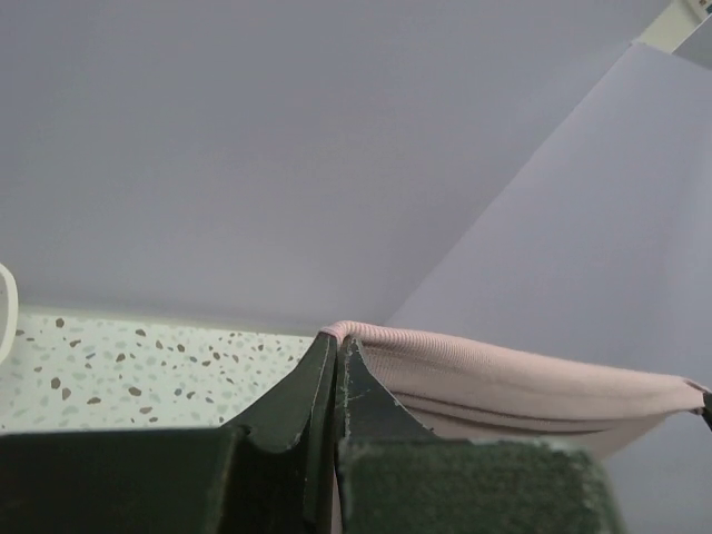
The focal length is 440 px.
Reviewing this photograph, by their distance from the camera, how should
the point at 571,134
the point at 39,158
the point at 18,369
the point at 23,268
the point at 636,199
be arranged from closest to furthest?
the point at 39,158, the point at 18,369, the point at 23,268, the point at 636,199, the point at 571,134

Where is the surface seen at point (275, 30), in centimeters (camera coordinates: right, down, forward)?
(-12.0, -32.8, 58.7)

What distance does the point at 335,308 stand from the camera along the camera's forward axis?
3.562ft

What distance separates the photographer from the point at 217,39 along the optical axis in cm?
56.8

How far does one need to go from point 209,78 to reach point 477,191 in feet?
2.034

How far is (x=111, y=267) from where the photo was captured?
748 mm

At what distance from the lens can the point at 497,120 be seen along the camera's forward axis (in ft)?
2.826

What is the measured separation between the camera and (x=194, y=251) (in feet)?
2.605

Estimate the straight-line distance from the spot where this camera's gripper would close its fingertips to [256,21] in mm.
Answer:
567

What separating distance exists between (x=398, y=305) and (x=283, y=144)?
2.010 ft

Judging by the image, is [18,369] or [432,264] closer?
[18,369]

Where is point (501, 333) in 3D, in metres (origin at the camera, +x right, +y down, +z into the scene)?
(0.308, 0.140, 0.968)

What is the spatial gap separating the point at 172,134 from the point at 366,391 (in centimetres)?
64.7

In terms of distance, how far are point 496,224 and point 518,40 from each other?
1.329 feet

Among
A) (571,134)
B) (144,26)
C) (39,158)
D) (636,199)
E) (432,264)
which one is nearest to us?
(144,26)

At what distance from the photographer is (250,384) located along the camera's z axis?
2.841 feet

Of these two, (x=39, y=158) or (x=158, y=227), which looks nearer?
(x=39, y=158)

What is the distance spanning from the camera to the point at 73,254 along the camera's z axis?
0.703m

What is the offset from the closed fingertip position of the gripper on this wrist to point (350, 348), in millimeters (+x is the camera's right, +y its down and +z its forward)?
(5, -2, -22)

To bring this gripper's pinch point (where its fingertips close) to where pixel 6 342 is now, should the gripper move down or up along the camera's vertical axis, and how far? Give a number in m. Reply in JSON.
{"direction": "down", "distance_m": 0.070}

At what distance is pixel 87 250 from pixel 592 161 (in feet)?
3.138

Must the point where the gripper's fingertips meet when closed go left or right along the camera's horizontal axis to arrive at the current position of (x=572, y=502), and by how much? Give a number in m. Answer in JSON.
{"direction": "right", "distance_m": 0.023}

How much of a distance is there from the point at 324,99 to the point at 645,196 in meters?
0.614

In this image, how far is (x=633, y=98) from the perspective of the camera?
835 millimetres

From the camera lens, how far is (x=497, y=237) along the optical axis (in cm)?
101.7

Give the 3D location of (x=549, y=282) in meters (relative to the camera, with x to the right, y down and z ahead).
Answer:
(0.390, 0.024, 0.907)

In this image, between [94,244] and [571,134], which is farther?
[571,134]
